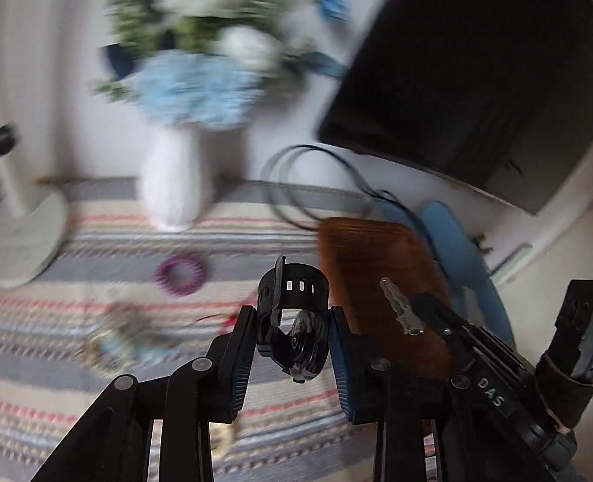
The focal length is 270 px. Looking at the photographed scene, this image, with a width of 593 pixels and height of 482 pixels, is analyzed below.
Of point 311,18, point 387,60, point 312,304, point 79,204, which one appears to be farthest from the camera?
point 79,204

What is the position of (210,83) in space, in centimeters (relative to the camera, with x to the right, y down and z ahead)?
(-6.6, -12.1, 17.2)

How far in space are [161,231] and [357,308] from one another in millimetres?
275

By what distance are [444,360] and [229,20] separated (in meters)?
0.467

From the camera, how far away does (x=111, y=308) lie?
0.232 m

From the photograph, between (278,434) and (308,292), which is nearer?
(308,292)

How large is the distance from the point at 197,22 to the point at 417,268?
42.1cm

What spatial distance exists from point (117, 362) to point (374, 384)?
25.4 centimetres

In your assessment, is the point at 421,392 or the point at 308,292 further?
the point at 308,292

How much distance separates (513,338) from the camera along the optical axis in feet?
1.121

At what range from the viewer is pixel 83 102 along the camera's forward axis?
0.729 feet

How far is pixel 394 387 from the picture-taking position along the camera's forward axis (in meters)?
0.065

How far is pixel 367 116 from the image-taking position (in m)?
0.256

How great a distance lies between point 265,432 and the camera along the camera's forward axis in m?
0.218

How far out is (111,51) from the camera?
6.20 inches

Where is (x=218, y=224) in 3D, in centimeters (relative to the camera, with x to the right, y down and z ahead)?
(-10.6, -2.3, 35.3)

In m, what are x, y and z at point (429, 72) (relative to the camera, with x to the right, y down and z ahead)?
(0.143, -0.181, 0.218)

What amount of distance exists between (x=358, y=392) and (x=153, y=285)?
0.269 meters

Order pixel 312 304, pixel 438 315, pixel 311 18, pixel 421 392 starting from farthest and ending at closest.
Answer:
pixel 311 18
pixel 438 315
pixel 312 304
pixel 421 392

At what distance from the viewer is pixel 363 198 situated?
1.704 feet

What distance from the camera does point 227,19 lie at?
6.43 inches

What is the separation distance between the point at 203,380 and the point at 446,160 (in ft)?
1.317

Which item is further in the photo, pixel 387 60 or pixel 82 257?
pixel 82 257
